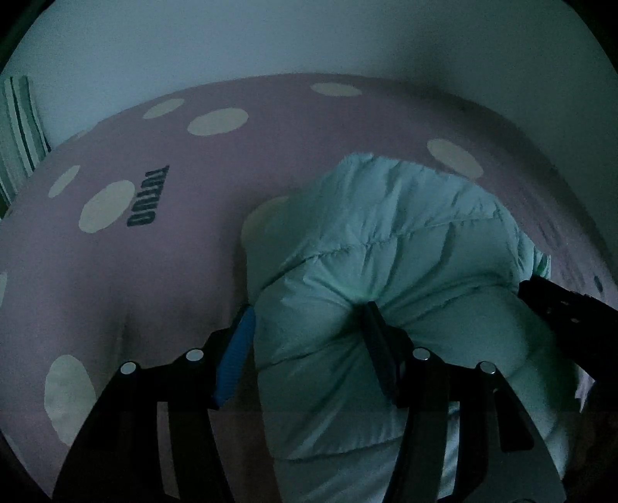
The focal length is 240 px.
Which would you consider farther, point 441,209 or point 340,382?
point 441,209

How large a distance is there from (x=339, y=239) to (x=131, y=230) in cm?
21.5

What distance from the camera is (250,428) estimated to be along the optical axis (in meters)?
0.113

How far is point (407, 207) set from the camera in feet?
0.396

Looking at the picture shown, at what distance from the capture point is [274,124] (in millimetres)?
307

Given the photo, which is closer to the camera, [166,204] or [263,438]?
[263,438]

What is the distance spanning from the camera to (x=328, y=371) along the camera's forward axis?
0.313 ft

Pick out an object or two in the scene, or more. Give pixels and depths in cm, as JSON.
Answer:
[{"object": "pink bed cover", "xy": [116, 278], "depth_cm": 16.2}]

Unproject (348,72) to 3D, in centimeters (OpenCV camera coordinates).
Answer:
(10.4, -48.0, 49.8)

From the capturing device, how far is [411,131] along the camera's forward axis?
32.6cm

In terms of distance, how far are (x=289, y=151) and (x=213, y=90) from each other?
0.344 metres

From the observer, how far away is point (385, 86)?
0.475 metres

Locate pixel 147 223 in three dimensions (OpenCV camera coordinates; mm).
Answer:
(-165, -29, 199)

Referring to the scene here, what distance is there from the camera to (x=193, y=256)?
18.2 cm

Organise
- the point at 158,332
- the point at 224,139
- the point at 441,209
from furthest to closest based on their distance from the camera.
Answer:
the point at 224,139
the point at 158,332
the point at 441,209

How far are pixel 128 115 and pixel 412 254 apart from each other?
67.9cm

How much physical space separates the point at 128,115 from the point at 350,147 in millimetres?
564

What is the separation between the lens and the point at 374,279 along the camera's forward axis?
113 millimetres
